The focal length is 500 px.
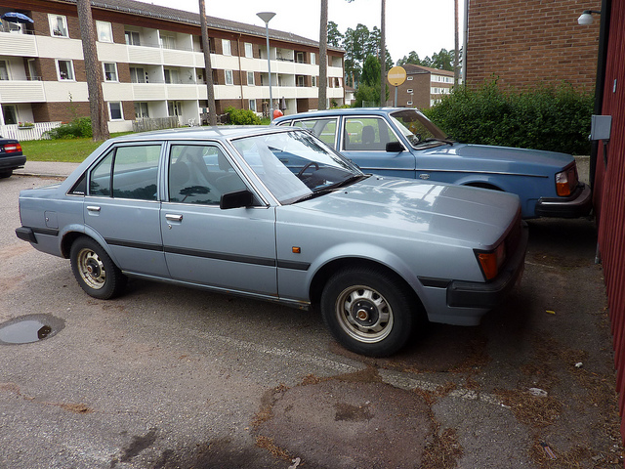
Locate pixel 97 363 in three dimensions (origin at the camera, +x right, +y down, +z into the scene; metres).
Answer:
(-1.71, 1.03, 3.93)

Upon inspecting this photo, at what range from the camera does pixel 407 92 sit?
7425 centimetres

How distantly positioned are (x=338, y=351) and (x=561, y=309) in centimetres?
221

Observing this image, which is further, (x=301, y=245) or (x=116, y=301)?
(x=116, y=301)

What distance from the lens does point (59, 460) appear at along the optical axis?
2.84 meters

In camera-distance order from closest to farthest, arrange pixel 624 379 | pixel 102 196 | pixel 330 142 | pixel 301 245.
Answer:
1. pixel 624 379
2. pixel 301 245
3. pixel 102 196
4. pixel 330 142

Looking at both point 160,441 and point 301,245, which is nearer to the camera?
point 160,441

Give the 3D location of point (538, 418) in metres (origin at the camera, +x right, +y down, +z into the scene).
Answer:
(1.38, 1.12, 3.02)

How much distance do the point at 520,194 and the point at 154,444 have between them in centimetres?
498

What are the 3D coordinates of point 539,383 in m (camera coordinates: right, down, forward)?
(1.55, 1.02, 3.39)

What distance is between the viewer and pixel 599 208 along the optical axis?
655 cm

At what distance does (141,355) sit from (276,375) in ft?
3.93

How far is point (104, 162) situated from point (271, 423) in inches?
126

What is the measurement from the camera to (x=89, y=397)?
3.47 m

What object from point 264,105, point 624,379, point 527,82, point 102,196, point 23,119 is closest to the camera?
point 624,379

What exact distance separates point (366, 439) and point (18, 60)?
1511 inches

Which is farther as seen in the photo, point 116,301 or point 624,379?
point 116,301

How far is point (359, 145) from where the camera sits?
277 inches

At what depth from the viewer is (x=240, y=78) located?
47938 mm

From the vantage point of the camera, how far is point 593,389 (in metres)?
3.30

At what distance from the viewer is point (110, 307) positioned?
506cm

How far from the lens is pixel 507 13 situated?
1084 centimetres

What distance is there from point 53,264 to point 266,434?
484 centimetres
